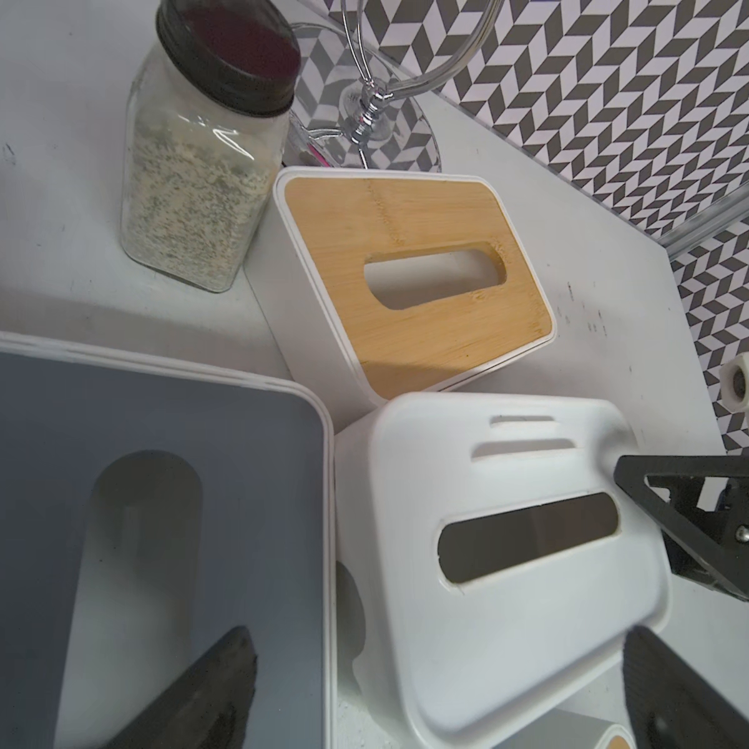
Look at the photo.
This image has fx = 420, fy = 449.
Q: how far left right up down to get on the jar at 212,89
1) right: 0.065 m; down: 0.109 m 2) right: 0.065 m; up: 0.109 m 3) left: 0.065 m; up: 0.109 m 4) left: 0.065 m; down: 0.109 m
A: 3
Q: Compute the lateral displacement of the bamboo-lidded box at 382,329 from the center of the fingertips. Answer in metres.
A: left: 0.013 m
Q: Ignoring left-right and up-down, how far ahead of the fingers along the gripper's axis is the jar at 212,89?
1) 0.174 m 2) 0.061 m 3) 0.103 m 4) 0.295 m
A: 3
Q: what is distance of the bamboo-lidded box at 382,329 to the camera
1) 0.112 m 2) 0.210 m
A: 2
